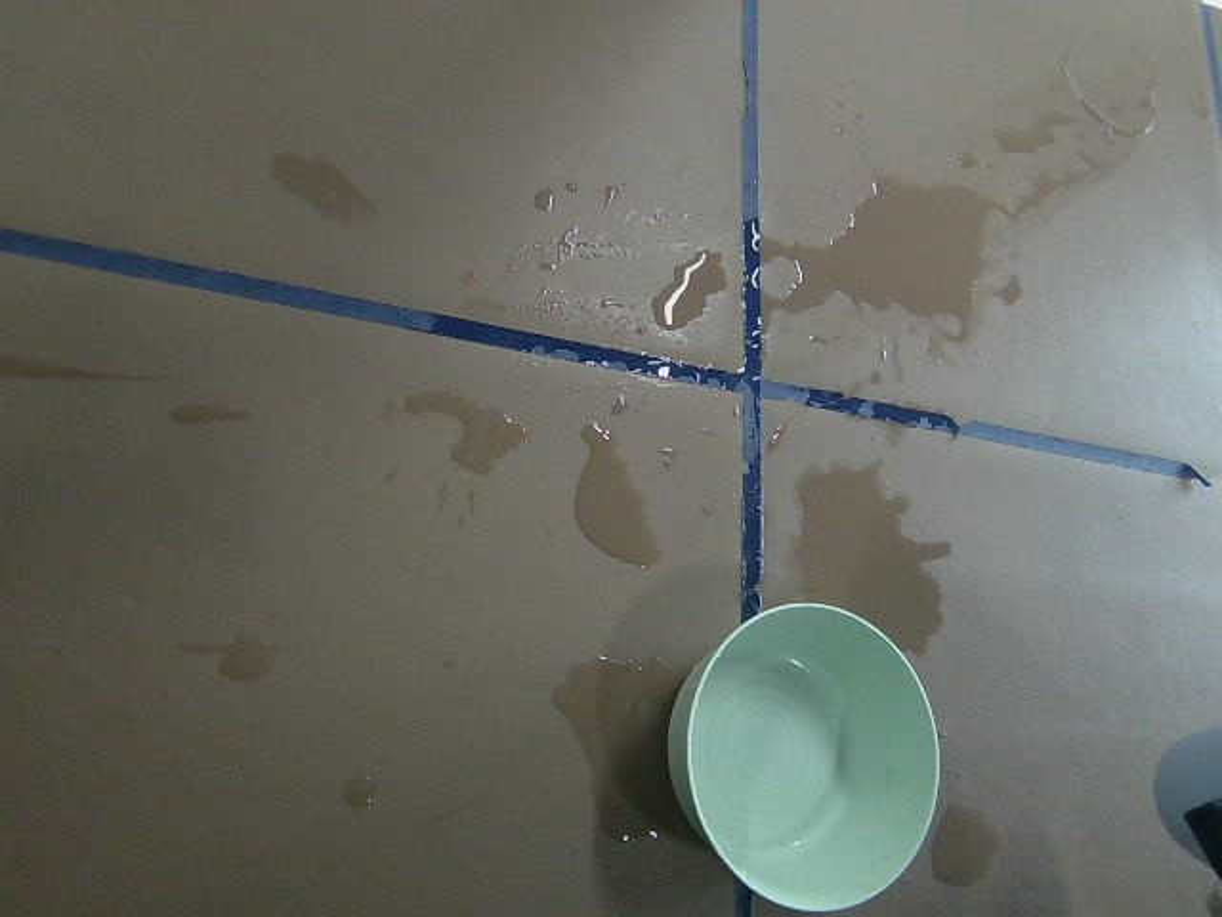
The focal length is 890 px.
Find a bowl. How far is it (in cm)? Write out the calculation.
Location: (804, 734)
Edges: (714, 848), (909, 666)
Span in pixels = √((909 - 714)² + (848 - 666)²) = 267 px
Real span ≈ 11.5 cm
Distance = focal length × real span / span in pixels = 890 × 11.5 / 267 = 38.3 cm
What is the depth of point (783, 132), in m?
0.501
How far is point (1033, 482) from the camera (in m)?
0.500
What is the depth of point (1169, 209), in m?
0.609
